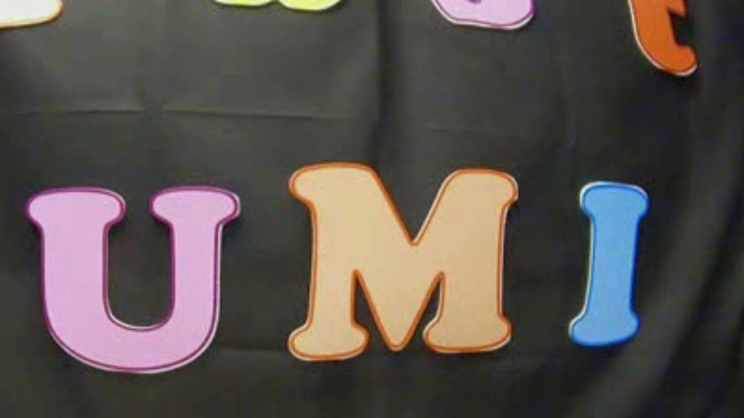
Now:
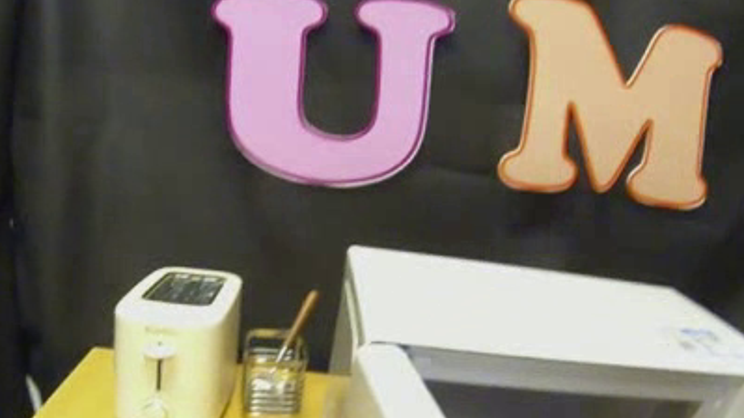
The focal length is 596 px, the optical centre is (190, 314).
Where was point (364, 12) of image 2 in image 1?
[157, 204]
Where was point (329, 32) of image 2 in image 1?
[128, 226]
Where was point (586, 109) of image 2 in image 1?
[372, 274]
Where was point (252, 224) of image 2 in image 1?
[76, 406]
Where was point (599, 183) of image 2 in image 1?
[393, 343]
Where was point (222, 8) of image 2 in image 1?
[35, 207]
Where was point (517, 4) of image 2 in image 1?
[298, 180]
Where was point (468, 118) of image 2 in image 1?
[260, 297]
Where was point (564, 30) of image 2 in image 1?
[345, 200]
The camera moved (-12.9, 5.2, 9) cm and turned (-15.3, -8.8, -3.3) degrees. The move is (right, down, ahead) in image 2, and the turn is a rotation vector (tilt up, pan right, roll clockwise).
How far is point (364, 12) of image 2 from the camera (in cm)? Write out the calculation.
In image 1: (157, 204)
Lens distortion: too large to triangulate
Estimated depth: about 64.2 cm
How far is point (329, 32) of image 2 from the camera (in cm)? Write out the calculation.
In image 1: (128, 226)
Lens distortion: too large to triangulate
Estimated depth: about 67.2 cm
